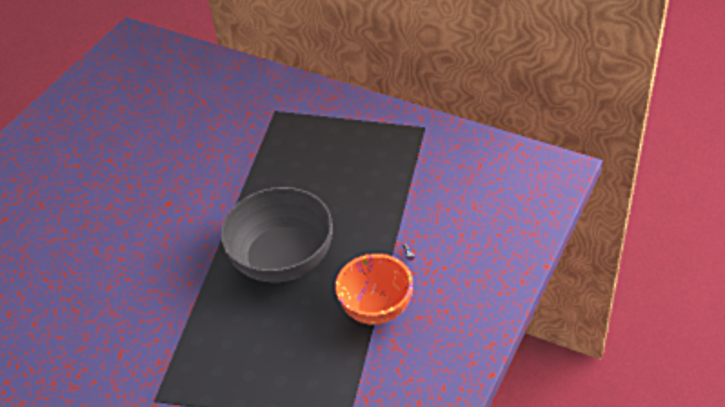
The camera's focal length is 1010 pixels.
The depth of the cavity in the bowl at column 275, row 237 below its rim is 0.04 meters.
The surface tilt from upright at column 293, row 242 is 90 deg.
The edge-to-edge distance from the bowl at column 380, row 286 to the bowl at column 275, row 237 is 0.04 meters.
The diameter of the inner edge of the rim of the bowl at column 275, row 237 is 0.12 meters.
